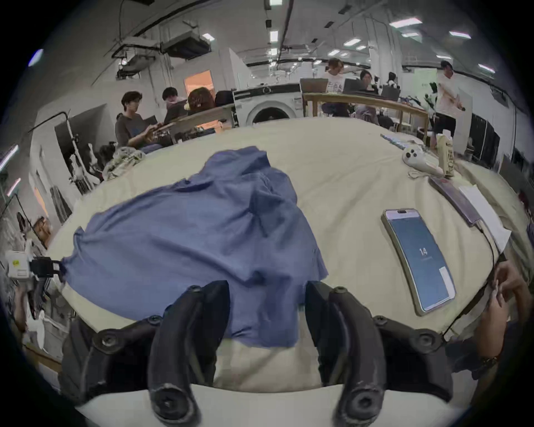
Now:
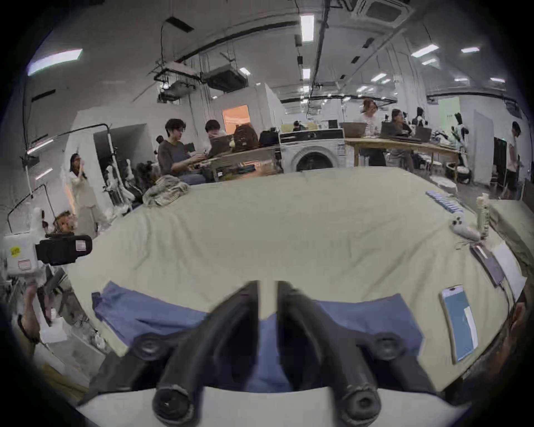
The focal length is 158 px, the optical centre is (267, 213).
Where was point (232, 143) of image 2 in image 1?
[186, 106]
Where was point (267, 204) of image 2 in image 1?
[208, 152]
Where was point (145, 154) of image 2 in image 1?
[107, 136]
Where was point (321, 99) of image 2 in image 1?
[290, 63]
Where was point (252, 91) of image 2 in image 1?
[215, 56]
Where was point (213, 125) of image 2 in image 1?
[170, 92]
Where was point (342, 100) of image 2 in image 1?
[313, 64]
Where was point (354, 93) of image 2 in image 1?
[325, 57]
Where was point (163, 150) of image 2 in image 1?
[119, 125]
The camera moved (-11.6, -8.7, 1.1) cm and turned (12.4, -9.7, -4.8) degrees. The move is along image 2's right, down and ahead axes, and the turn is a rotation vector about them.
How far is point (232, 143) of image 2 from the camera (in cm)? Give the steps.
In image 1: (186, 106)
Lens distortion: too large to triangulate
Estimated depth ≈ 143.3 cm
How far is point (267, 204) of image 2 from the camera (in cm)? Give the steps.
In image 1: (208, 152)
Lens distortion: too large to triangulate
Estimated depth ≈ 61.2 cm
